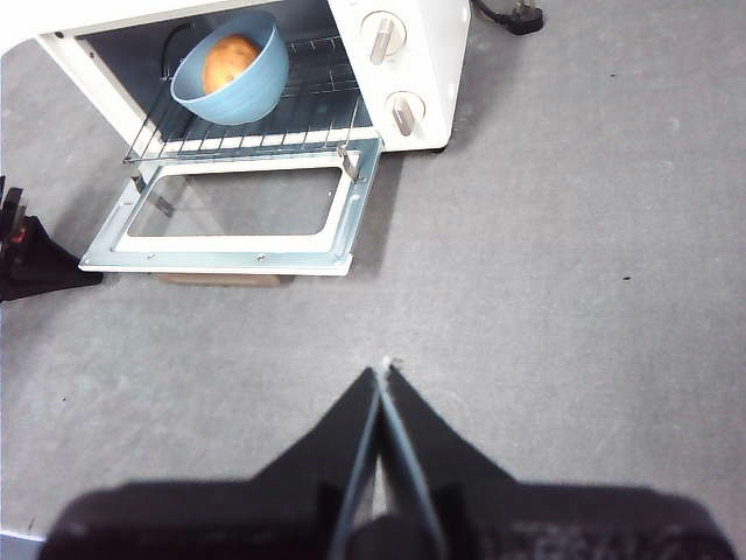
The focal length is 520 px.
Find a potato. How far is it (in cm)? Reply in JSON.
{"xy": [231, 61], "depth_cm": 48.8}
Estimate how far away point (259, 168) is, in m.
0.558
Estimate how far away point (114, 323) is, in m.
0.533
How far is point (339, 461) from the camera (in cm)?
8.4
